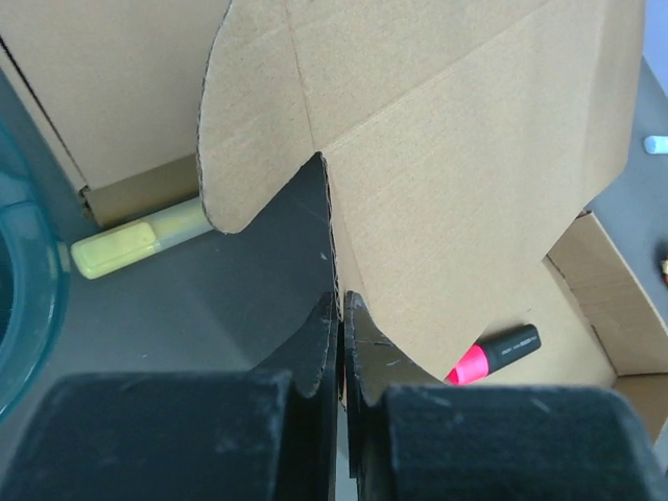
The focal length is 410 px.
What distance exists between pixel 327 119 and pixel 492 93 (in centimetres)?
10.8

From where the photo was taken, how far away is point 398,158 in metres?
0.169

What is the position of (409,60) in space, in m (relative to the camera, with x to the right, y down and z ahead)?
(0.028, -0.075, 0.159)

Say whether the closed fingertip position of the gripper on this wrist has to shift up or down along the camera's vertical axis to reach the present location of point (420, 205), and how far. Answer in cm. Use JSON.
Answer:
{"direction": "up", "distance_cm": 4.0}

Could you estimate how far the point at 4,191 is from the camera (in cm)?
16.4

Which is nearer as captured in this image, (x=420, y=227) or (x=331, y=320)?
(x=331, y=320)

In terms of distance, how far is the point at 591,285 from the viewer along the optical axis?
1.266ft

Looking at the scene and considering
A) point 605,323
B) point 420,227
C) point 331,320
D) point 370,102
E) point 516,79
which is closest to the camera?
point 331,320

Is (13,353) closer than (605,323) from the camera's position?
Yes

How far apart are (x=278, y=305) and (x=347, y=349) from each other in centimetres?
20.1

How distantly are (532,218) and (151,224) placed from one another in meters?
0.246

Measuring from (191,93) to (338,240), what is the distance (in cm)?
13.9

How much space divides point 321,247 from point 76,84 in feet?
0.592

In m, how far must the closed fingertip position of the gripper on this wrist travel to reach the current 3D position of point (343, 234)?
0.027

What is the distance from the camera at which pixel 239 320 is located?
276mm

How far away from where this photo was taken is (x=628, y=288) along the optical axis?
363 millimetres

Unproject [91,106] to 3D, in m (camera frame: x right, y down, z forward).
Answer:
(-0.126, -0.073, 0.204)

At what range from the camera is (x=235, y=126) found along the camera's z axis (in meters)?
0.118

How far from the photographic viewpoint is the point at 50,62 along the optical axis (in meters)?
0.200

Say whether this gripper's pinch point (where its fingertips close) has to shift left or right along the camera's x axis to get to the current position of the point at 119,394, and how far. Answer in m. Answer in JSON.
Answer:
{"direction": "left", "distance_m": 0.019}

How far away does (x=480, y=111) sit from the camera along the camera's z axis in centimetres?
20.1

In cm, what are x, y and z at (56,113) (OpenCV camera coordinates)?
(-13.8, -6.7, 19.7)

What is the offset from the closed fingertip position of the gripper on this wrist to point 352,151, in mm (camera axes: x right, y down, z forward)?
(4, -56, 3)

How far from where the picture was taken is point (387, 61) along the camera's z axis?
0.498ft

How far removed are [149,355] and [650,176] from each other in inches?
23.98

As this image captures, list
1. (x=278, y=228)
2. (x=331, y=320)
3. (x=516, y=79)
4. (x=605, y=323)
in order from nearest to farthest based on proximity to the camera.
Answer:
1. (x=331, y=320)
2. (x=516, y=79)
3. (x=278, y=228)
4. (x=605, y=323)

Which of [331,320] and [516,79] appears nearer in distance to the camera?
[331,320]
